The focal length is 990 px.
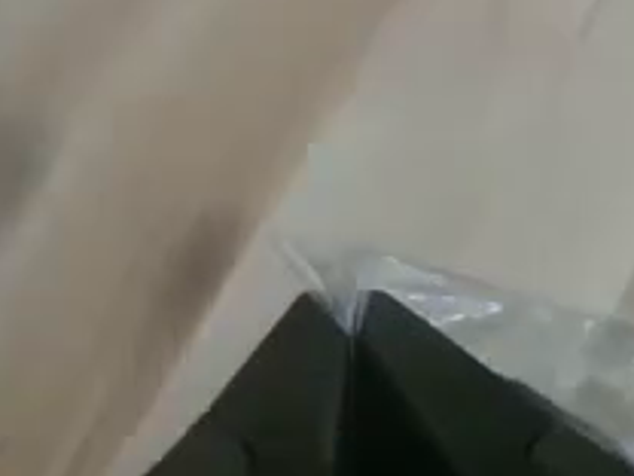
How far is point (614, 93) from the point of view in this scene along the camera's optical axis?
0.251m

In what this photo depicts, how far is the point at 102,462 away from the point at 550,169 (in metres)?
0.124

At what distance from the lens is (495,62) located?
0.240 metres

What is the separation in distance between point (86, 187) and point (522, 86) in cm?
10.9

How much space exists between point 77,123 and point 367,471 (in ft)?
0.436

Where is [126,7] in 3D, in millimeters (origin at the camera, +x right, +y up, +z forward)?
(-42, 50, 210)

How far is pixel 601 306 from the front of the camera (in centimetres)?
24.2

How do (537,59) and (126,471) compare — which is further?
(537,59)

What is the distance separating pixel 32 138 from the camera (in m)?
0.201

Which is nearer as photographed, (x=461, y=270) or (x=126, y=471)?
(x=126, y=471)

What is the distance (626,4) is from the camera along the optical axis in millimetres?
256

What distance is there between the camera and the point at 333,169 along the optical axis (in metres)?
0.223

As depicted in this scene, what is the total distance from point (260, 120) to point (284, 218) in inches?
0.88

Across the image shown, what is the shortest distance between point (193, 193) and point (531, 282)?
8.3 centimetres

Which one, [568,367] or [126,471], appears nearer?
[126,471]

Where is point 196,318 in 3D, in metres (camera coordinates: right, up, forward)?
(-0.025, -0.017, 0.208)

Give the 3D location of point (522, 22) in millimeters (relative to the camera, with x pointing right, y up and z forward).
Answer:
(51, 53, 244)

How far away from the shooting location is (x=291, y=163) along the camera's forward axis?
0.219 meters

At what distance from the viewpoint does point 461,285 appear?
9.05 inches

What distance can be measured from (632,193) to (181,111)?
115mm

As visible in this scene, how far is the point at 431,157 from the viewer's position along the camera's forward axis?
9.10 inches
